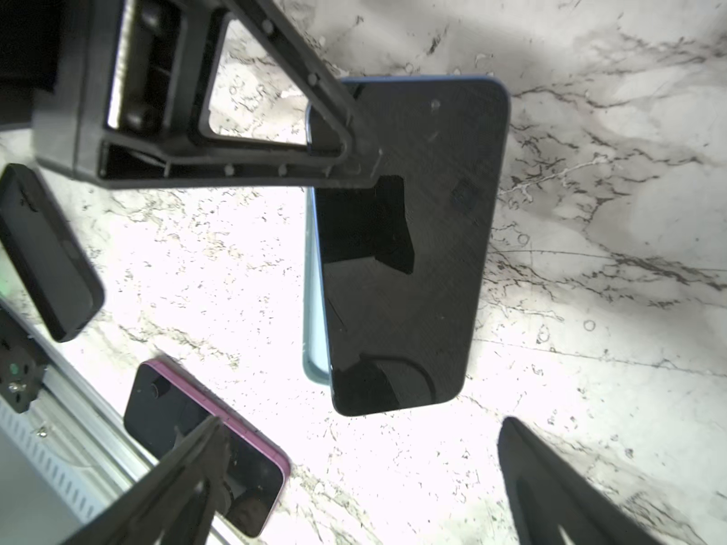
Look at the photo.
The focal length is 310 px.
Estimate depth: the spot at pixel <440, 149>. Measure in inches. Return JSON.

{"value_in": 4.2}

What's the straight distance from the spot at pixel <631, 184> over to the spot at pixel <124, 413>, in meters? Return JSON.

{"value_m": 0.402}

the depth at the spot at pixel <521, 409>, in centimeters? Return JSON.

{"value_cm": 17.5}

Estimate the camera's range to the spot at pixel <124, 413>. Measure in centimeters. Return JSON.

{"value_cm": 27.7}

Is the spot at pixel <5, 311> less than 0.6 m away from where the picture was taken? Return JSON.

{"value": true}

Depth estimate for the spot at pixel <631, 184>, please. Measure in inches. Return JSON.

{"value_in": 5.8}

